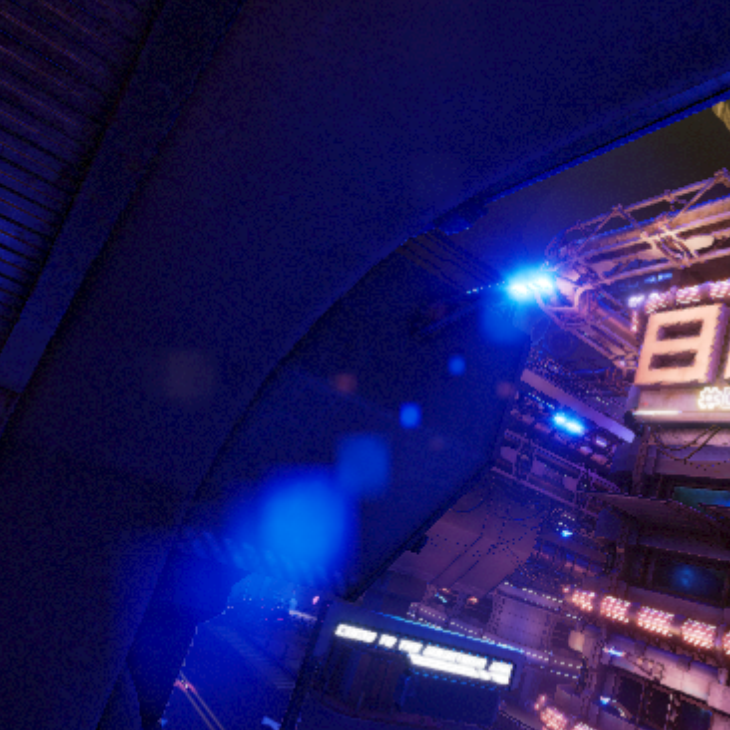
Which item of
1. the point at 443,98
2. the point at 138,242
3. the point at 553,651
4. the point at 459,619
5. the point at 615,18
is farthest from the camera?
the point at 459,619

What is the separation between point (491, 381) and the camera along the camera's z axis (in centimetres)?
1225

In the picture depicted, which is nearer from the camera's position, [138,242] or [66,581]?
[138,242]

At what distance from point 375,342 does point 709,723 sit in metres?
19.1

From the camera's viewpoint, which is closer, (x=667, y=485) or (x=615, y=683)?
(x=615, y=683)

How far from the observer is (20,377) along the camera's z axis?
831cm

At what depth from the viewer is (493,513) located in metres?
34.0

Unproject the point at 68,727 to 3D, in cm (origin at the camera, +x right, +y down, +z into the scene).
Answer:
(-385, 481, 879)

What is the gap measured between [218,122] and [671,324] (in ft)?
78.7

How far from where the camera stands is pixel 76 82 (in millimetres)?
5536

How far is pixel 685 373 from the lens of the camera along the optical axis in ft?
78.3

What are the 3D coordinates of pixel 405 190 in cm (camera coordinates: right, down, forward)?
(45, -173, 643)

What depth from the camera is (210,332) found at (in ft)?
28.4

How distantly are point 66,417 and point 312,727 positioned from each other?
26516 mm

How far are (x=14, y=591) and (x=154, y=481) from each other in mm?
2093

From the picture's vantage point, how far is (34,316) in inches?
306

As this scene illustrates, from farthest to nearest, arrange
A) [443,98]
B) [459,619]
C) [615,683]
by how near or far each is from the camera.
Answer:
1. [459,619]
2. [615,683]
3. [443,98]

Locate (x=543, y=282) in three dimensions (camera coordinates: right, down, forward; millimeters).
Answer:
(2564, -1156, 8839)

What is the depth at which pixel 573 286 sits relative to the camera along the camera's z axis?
109 ft

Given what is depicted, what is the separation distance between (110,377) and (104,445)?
99cm

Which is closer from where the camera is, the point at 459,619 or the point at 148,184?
the point at 148,184

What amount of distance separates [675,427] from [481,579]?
18.8 m

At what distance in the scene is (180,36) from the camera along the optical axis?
4.40m
